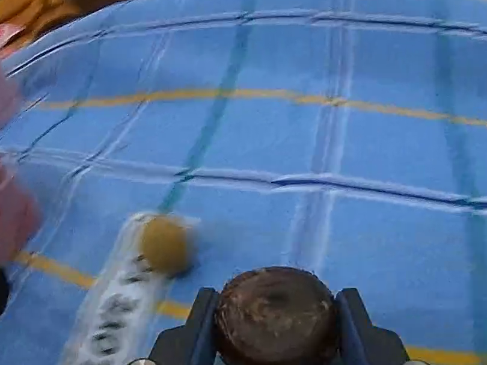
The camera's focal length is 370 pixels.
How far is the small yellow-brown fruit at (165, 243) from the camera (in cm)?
16.3
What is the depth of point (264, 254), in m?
0.161
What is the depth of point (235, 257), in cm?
16.3
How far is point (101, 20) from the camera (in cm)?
32.6
